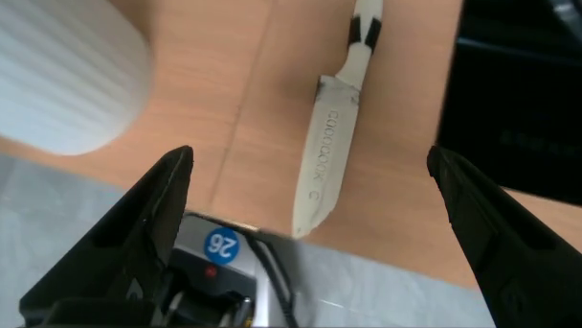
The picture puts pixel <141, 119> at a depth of 306 mm.
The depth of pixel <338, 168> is 268 mm.
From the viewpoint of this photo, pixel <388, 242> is 265 mm away.
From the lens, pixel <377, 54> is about 300 mm away.
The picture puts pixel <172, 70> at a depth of 314 mm.
